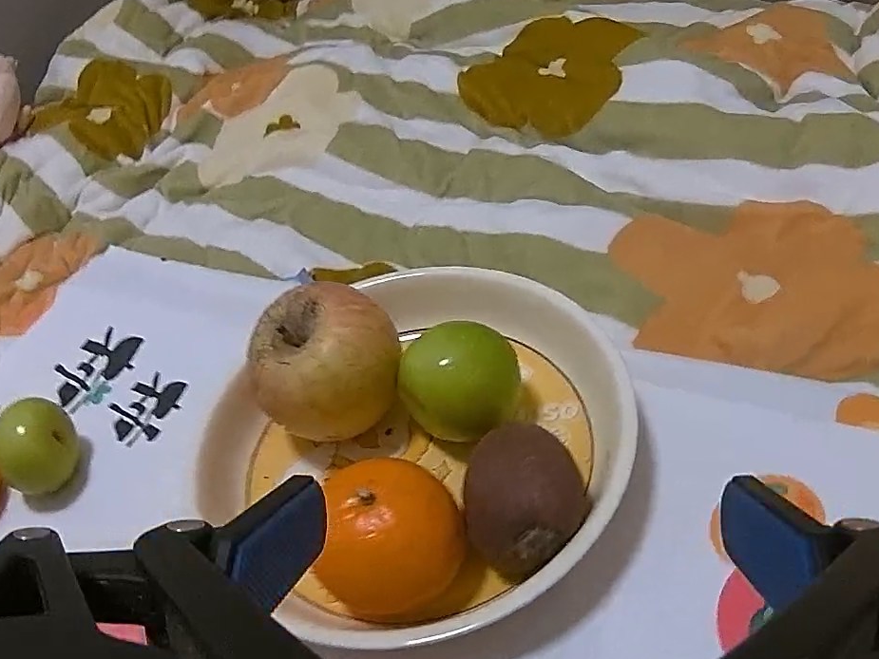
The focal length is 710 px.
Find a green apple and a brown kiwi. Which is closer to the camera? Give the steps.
Green apple: at (460, 381), depth ≈ 29.0 cm
Brown kiwi: at (524, 499), depth ≈ 24.9 cm
Comparison: 24.9 < 29.0
Answer: brown kiwi
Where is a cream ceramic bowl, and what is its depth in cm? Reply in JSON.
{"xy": [617, 400], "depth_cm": 29.2}
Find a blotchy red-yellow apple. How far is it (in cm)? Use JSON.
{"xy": [324, 362], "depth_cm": 28.8}
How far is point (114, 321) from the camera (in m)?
0.439
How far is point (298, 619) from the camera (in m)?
0.237
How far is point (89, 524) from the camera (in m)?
0.317
